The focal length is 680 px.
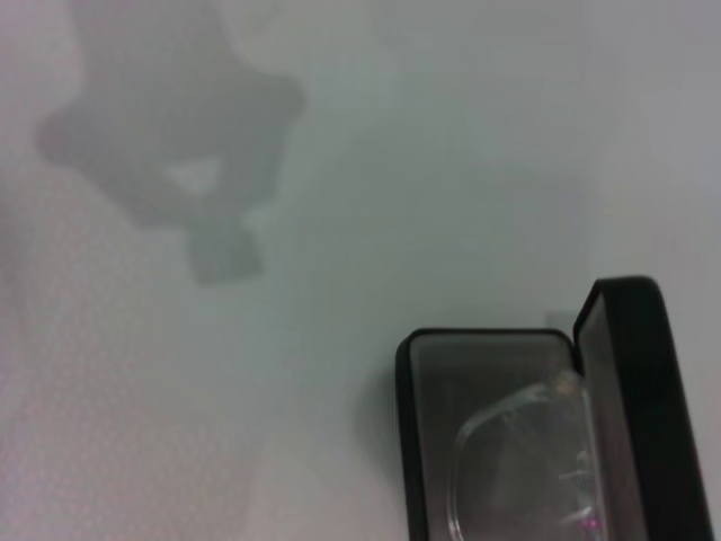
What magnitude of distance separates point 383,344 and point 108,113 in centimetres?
13.5

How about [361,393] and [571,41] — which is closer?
[361,393]

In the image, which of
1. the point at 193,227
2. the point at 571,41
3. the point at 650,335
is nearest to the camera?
the point at 650,335

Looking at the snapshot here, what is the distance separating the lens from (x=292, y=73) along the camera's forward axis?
285 mm

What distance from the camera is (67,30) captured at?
10.39 inches

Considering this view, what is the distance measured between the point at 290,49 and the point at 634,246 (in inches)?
6.71

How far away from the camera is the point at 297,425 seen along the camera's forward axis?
23.4cm

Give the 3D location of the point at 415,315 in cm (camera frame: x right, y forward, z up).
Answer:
(1.8, 25.9, -1.6)

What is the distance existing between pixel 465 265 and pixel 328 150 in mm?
73

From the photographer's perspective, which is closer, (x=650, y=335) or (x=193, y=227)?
(x=650, y=335)

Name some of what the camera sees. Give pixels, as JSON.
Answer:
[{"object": "clear glasses", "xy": [523, 461]}]

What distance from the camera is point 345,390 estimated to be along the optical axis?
243 mm

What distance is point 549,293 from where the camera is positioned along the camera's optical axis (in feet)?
0.908

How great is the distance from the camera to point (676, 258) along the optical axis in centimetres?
30.4

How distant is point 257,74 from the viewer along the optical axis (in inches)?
11.02

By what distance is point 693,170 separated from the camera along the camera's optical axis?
1.067 ft

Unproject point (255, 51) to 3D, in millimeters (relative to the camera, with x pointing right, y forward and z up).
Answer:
(-47, 283, 91)
